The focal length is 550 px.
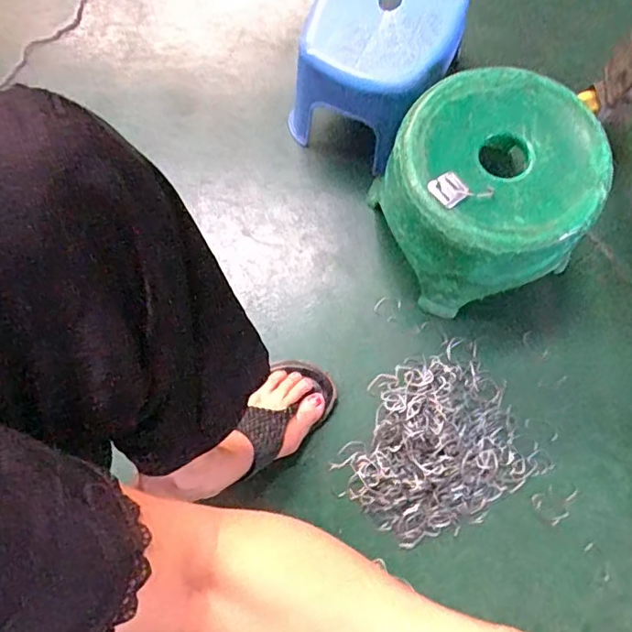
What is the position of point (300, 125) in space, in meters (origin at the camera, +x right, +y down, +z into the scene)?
(-0.020, -0.250, 0.725)

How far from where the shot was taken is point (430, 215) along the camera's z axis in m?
0.540

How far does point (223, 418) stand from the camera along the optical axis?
454 mm

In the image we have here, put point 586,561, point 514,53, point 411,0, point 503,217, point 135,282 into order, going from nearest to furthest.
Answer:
point 135,282 < point 503,217 < point 586,561 < point 411,0 < point 514,53

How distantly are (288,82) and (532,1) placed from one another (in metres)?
0.427

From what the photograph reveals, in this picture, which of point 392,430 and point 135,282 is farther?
point 392,430

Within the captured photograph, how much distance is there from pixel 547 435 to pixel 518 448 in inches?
1.50

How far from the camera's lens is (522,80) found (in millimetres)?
580

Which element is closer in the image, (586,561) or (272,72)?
(586,561)

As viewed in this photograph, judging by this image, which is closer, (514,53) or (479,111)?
(479,111)

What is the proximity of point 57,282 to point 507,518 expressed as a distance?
532 mm

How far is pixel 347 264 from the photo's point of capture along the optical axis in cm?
68.0

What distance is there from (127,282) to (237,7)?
28.18 inches

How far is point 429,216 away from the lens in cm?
54.2

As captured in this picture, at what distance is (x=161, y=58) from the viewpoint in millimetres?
790

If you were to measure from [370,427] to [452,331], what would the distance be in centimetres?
15.1

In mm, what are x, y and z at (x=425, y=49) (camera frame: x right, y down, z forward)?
(123, -301, 620)

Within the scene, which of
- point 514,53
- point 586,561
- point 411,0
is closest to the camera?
point 586,561

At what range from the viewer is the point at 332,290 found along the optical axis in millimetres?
668

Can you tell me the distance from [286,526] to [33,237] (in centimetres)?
19.0

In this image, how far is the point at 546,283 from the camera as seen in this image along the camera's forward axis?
0.684 meters

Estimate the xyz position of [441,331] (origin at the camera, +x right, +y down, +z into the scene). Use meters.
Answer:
(0.149, 0.018, 0.656)

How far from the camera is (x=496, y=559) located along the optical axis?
0.588 metres
